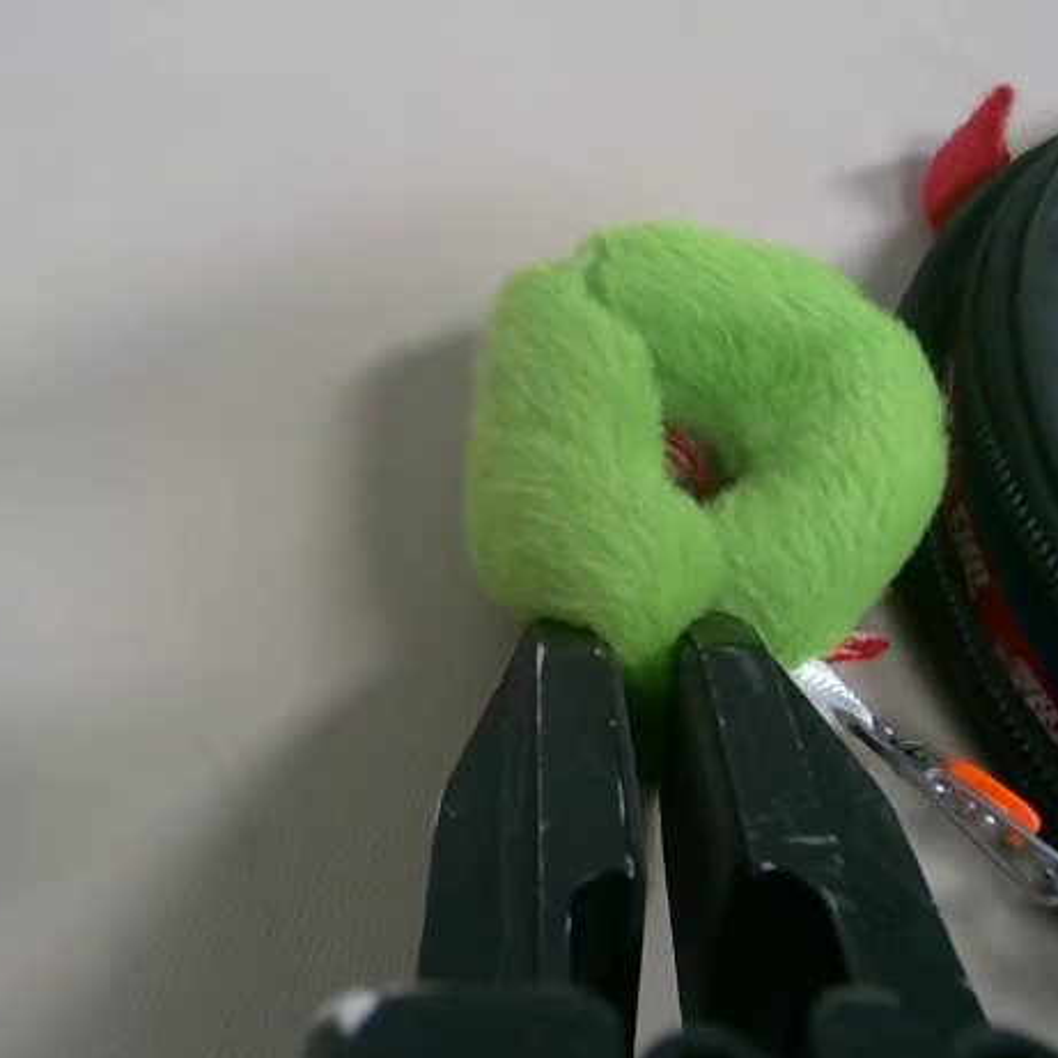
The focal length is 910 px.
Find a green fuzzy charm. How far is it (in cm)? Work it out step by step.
Location: (747, 345)
Edges: (469, 459), (944, 459)
Size in pixels = 944 − 469 = 475 px
Physical size ≈ 5.2 cm
Depth = focal length × physical size ÷ size in pixels = 910 × 5.2 ÷ 475 = 10.0 cm
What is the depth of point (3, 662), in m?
0.100
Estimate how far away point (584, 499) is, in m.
0.086
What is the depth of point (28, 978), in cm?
8.6
